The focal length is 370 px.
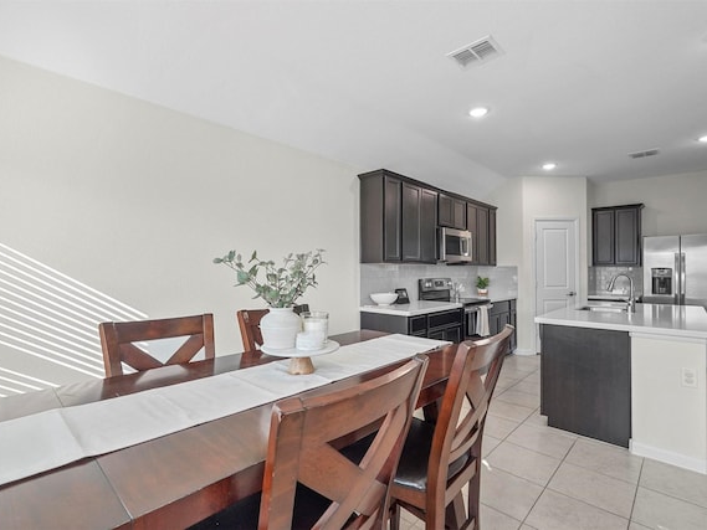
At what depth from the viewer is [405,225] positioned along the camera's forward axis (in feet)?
13.4

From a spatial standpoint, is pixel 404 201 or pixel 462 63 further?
pixel 404 201

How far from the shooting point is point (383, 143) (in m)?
3.70

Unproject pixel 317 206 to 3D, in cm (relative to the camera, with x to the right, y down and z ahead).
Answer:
(-35, -57, 360)

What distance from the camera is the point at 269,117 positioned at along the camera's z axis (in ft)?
9.77

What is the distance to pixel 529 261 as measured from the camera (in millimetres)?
5513

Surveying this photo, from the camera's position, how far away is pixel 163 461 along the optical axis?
0.85 m

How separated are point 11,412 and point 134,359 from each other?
20.7 inches

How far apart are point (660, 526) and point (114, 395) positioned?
99.5 inches

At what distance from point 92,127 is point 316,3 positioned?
1.55 metres

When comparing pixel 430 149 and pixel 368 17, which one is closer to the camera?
pixel 368 17

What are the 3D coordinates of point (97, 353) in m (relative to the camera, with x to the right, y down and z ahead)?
(-1.56, 0.54, 2.28)

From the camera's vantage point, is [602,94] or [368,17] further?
[602,94]

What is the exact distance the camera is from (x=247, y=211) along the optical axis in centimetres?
306

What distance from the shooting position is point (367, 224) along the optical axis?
3.96 metres

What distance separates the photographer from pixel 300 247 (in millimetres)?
3454

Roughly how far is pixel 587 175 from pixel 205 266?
5.44 meters

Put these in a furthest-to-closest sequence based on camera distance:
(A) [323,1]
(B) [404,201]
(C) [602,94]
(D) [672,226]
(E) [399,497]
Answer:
(D) [672,226], (B) [404,201], (C) [602,94], (A) [323,1], (E) [399,497]

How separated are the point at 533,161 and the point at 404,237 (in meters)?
2.21

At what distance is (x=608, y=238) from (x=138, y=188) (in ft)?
20.4

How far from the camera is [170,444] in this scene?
92cm

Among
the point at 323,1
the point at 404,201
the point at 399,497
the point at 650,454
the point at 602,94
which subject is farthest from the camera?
the point at 404,201

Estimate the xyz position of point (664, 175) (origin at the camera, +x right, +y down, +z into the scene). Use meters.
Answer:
(4.65, -1.34, 5.46)
